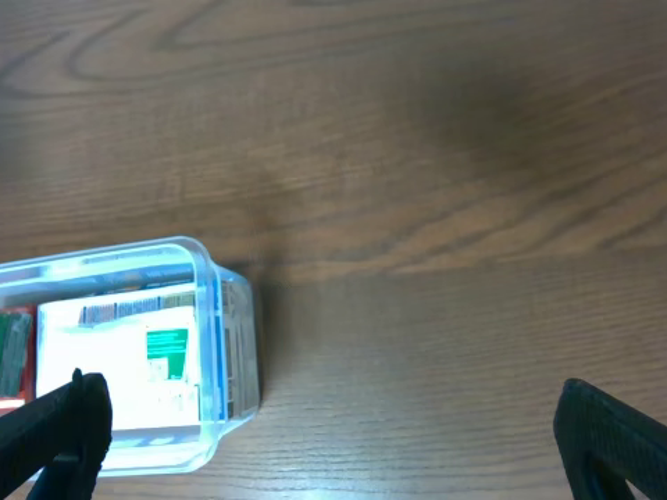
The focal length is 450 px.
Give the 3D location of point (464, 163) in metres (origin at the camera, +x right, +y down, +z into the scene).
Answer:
(0.098, -0.065, 0.337)

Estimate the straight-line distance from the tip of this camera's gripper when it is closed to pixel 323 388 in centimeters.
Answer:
24.5

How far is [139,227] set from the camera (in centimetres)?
39.1

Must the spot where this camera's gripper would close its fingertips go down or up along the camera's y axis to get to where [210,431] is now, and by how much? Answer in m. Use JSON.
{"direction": "down", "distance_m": 0.075}

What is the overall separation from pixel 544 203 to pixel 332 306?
169 millimetres

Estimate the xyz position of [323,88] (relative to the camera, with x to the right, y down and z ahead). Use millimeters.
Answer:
(-9, -135, 375)

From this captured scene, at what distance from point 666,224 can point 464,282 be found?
0.14 metres

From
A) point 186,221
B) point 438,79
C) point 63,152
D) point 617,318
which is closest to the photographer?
point 617,318

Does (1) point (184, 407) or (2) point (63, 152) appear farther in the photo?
(2) point (63, 152)

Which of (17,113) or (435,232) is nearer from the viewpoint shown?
(435,232)

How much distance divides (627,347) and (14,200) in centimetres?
52.7

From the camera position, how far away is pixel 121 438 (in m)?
0.31

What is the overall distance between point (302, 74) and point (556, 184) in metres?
0.22

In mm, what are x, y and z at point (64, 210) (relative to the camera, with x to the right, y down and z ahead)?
(-248, -36, 412)

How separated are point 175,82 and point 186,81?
11mm

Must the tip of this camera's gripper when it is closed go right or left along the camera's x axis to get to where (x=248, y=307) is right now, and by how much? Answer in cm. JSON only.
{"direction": "left", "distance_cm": 6.3}

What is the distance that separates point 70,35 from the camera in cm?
44.9

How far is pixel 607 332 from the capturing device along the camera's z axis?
29.5cm

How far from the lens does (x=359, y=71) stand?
0.37 meters

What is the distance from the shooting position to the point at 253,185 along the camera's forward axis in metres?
0.37

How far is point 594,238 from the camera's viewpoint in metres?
0.31

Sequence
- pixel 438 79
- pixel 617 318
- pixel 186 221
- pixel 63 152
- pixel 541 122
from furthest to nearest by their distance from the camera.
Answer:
1. pixel 63 152
2. pixel 186 221
3. pixel 438 79
4. pixel 541 122
5. pixel 617 318

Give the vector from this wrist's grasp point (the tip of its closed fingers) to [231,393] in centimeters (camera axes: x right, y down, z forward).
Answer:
(-6.5, 5.7, 19.3)

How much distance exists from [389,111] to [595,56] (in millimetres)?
155

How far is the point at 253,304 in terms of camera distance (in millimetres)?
353

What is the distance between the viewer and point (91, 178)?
412 mm

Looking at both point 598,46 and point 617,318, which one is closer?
point 617,318
